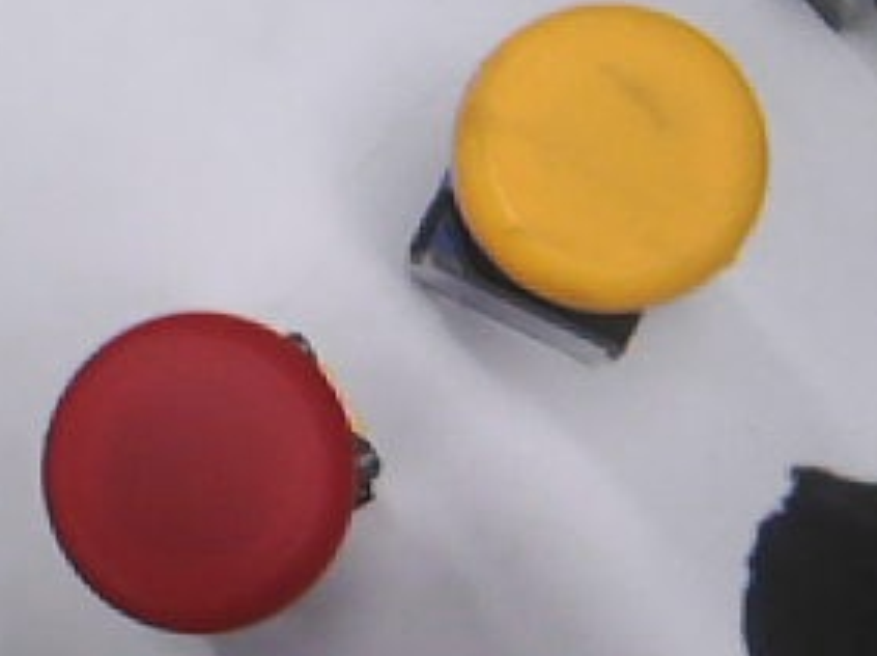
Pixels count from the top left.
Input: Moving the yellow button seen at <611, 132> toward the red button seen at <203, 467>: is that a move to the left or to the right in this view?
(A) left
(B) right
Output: A
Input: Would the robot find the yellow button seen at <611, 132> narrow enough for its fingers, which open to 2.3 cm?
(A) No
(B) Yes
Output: A
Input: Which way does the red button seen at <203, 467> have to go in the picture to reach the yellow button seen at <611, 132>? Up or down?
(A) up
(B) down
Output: A
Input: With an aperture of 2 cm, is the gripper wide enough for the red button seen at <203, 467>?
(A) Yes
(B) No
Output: B
